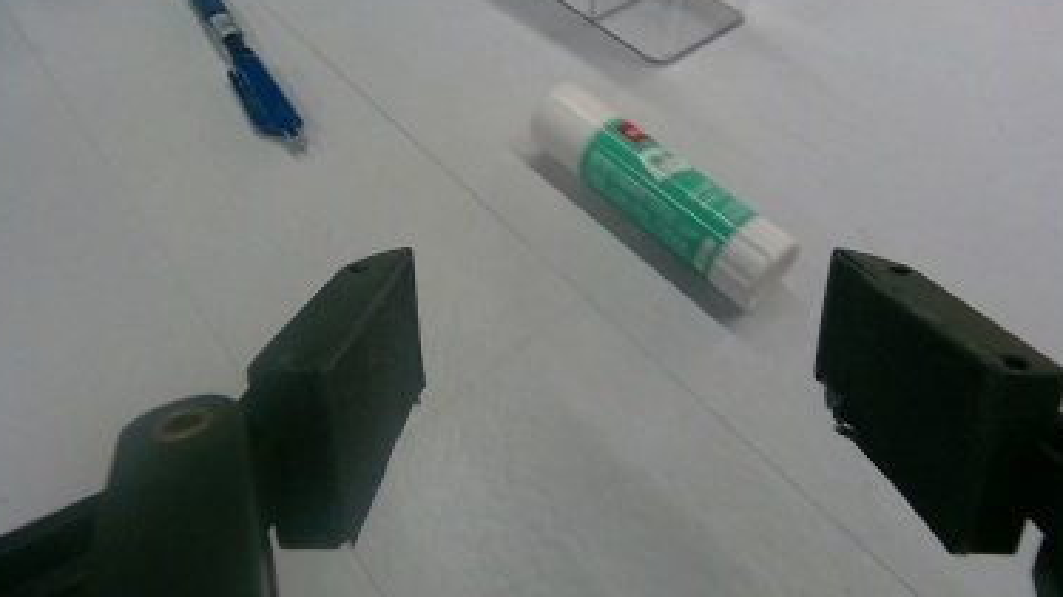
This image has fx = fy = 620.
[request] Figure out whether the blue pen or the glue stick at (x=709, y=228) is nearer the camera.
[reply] The glue stick
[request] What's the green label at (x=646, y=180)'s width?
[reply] Roughly 2 centimetres
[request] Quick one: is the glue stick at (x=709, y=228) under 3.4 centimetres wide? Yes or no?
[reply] Yes
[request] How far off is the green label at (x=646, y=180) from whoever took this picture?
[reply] Roughly 19 centimetres
